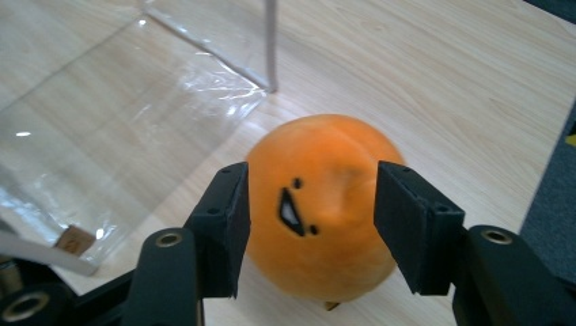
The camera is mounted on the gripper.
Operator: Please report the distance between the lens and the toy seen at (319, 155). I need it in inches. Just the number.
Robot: 6.6
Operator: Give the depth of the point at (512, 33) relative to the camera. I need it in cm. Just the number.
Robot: 38.3
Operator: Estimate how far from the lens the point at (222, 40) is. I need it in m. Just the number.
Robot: 0.353
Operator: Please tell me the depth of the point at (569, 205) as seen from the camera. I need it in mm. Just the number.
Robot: 1028
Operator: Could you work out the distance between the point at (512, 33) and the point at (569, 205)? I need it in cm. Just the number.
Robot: 100.1
